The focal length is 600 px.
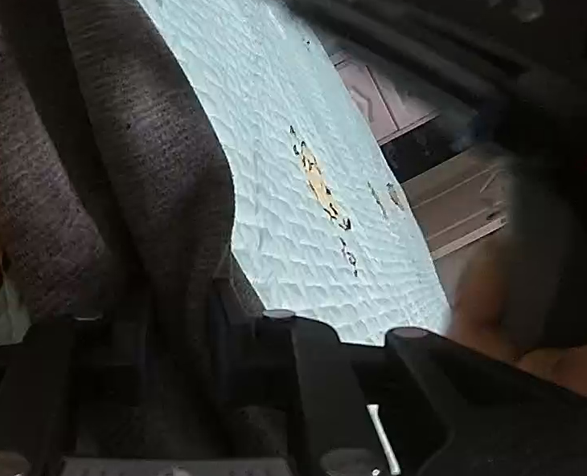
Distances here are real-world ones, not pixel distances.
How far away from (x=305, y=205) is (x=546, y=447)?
1.256 ft

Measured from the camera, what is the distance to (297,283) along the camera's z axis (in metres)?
0.332

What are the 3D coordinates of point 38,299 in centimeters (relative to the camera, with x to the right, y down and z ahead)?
(-5.7, 1.5, 12.7)

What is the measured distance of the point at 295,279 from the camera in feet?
1.087

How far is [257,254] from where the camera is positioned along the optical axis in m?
0.284

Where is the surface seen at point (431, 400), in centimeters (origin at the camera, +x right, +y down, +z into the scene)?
(1.9, 2.2, 7.6)

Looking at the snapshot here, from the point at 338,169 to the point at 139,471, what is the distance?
64.1cm

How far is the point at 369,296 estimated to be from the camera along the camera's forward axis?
535mm

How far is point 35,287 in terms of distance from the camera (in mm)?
127

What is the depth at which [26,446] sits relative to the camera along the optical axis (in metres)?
0.060

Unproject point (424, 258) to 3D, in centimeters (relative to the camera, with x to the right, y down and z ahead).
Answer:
(29.4, 5.1, 131.7)

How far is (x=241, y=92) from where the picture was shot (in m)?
0.409

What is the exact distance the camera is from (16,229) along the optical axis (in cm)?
12.4

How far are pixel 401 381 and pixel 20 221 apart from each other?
3.53 inches

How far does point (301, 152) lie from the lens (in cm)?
51.7
